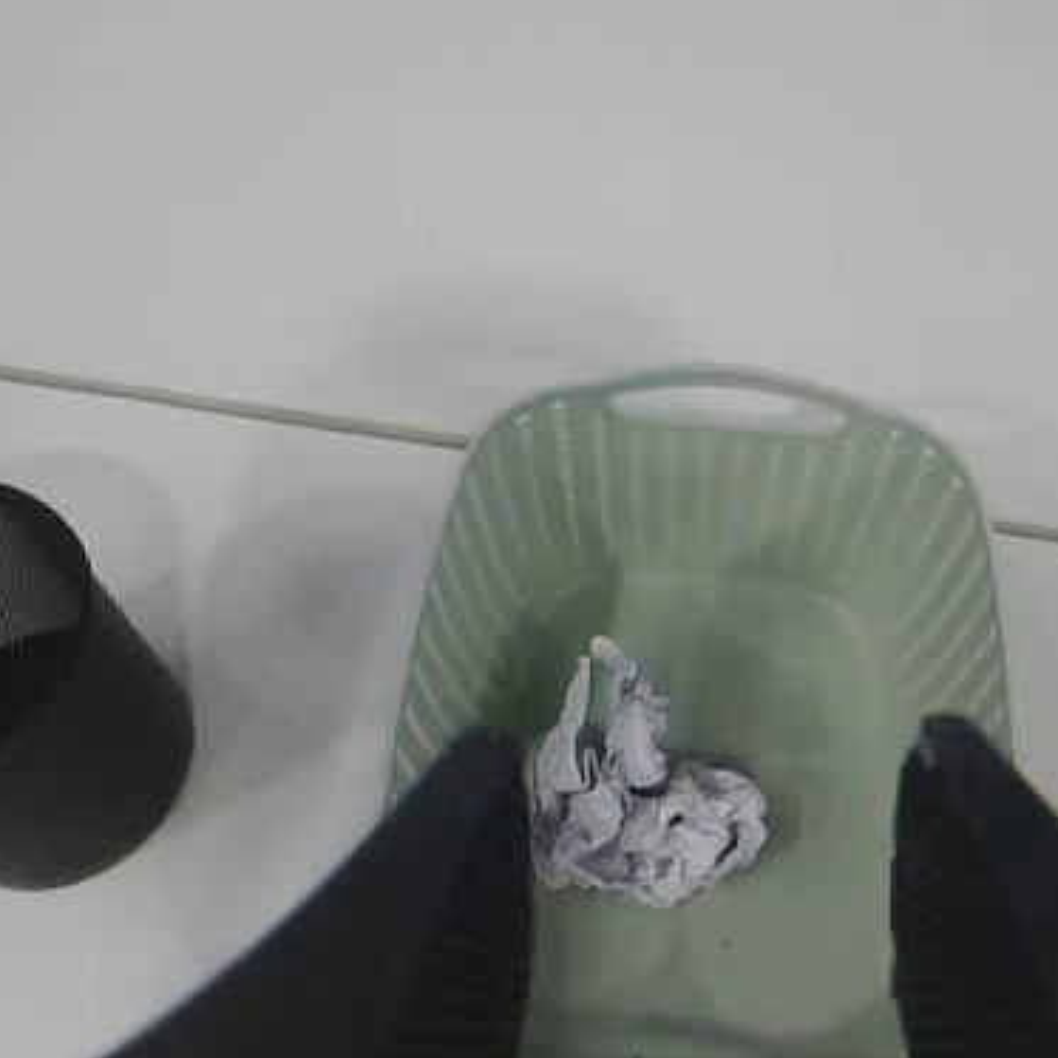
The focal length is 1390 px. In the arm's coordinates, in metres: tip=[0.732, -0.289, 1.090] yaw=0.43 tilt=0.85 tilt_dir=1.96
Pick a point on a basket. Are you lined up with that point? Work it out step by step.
Basket: at (767, 537)
Spot straight below the gripper: (644, 994)
Gap right in the image ~ 0.039 m
Gap up in the image ~ 0.137 m
Image right, in the arm's axes = (cos(yaw), sin(yaw)) = (cos(0.43), sin(0.43)) = (0.909, 0.417)
Image up, in the arm's axes = (-sin(yaw), cos(yaw)) = (-0.417, 0.909)
Move = gap right * image right + gap up * image up = 0.039 * (0.909, 0.417) + 0.137 * (-0.417, 0.909) = (-0.022, 0.141) m
Goal = tip + move = (0.732, -0.289) + (-0.022, 0.141) = (0.710, -0.148) m
Length of the move = sqrt((-0.022)**2 + 0.141**2) = 0.143 m
Lined up (within 0.02 m)? 0.143 >= 0.02, so no
